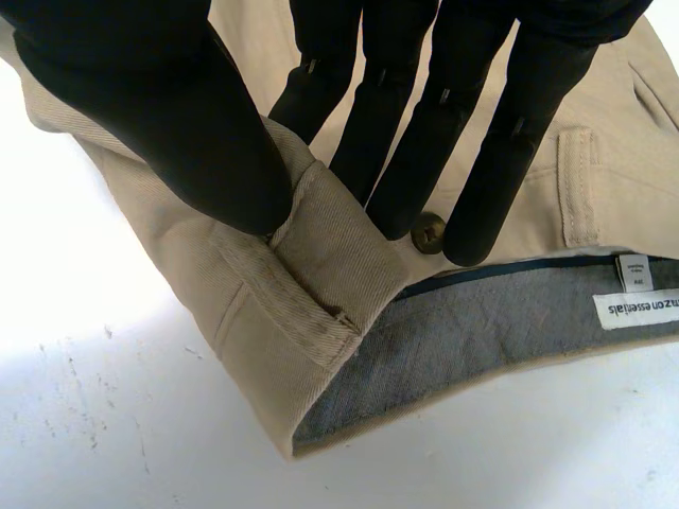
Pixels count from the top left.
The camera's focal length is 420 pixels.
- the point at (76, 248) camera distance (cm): 17.5
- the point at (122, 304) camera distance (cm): 17.2
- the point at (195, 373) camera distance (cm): 16.9
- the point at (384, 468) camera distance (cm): 17.0
